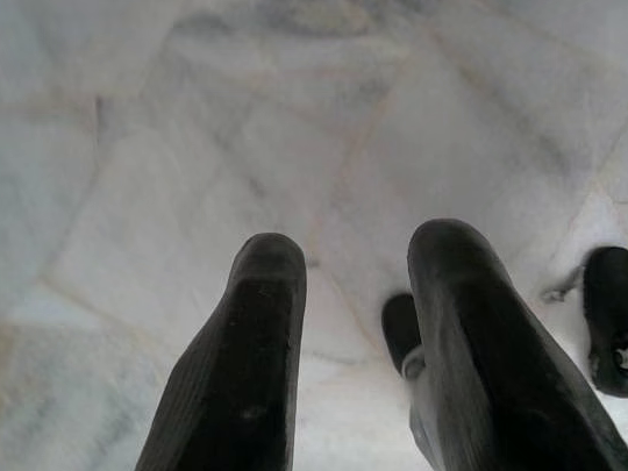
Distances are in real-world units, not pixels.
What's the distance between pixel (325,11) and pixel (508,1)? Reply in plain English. They're about 25.6 cm apart.
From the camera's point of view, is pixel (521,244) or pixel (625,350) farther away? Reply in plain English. Pixel (521,244) is the farther one.
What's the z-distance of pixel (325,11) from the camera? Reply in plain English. That's 66.9 cm.
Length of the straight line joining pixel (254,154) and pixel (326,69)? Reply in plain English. Approximately 15.8 cm.
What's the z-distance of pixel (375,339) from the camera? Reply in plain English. Approximately 64.7 cm.
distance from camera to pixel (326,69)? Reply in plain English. Approximately 66.6 cm.
